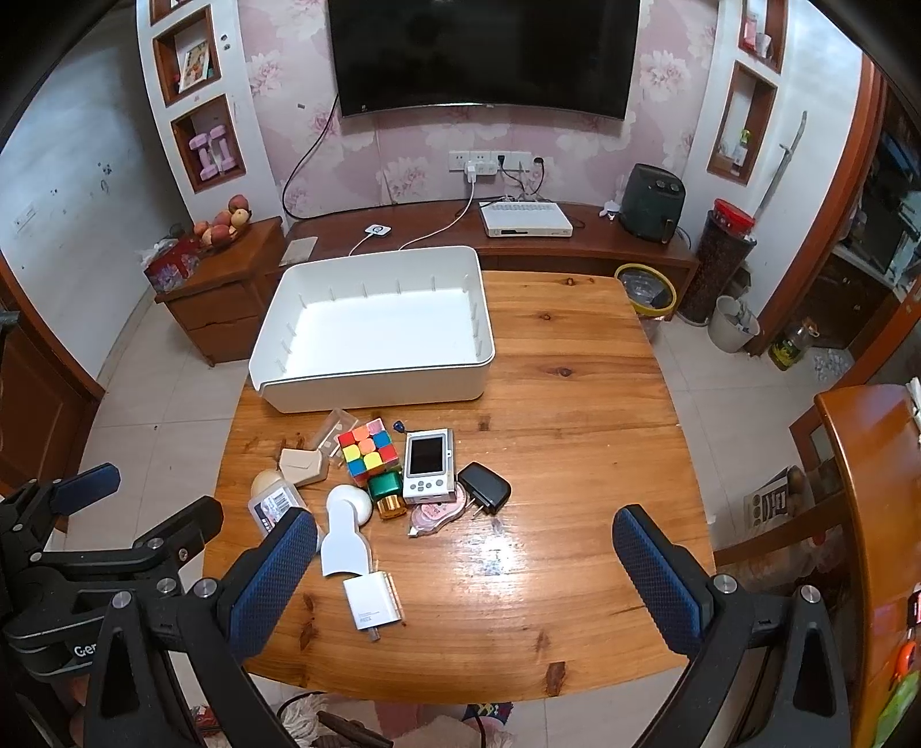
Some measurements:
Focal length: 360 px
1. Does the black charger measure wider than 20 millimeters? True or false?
True.
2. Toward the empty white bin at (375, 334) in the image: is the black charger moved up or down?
Up.
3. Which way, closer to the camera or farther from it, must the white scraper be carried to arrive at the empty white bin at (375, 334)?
Farther.
